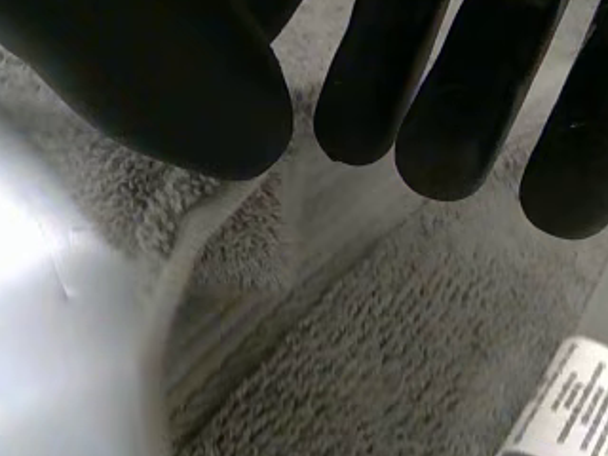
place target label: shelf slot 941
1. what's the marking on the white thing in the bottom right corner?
dark parallel bars
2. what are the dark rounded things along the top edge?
black gripper fingers
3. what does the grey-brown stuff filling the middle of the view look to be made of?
fluffy fabric, like terry cloth
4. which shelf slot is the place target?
The place target is shelf slot 941.
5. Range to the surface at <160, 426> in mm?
~136 millimetres
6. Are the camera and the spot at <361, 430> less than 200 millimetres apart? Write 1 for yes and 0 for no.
1
